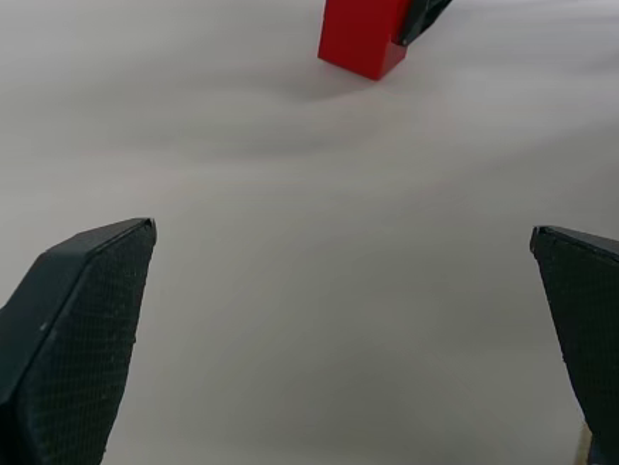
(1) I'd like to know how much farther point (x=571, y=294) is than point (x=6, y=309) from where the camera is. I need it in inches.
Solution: By about 1.0in.
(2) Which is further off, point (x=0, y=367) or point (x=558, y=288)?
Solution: My answer is point (x=558, y=288).
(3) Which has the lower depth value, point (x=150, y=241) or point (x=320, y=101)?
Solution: Pretty sure it's point (x=150, y=241).
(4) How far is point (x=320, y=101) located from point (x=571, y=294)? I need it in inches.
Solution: Approximately 6.7in.
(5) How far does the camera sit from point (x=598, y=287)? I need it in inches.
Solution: I'd say 3.2in.
